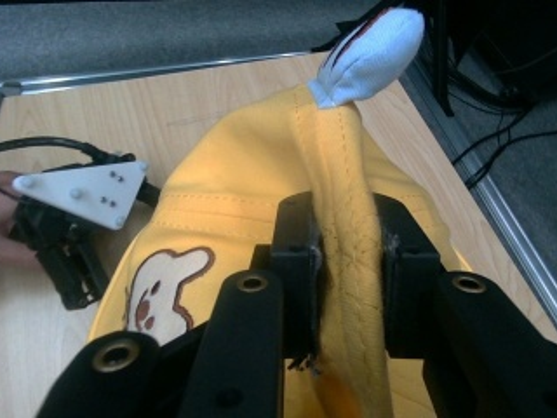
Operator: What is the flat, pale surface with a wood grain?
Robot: A table top
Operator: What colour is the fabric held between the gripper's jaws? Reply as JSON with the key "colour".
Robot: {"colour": "yellow"}
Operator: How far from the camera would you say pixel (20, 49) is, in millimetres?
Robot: 1247
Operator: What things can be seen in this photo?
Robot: A fabric item with an animal design held in a black gripper, a wooden table, another black device with a white plate, and some cables.
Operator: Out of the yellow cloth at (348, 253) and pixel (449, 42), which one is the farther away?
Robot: pixel (449, 42)
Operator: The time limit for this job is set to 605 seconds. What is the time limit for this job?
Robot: The time limit for this job is 605 seconds.
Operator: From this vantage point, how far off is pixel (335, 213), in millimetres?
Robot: 85
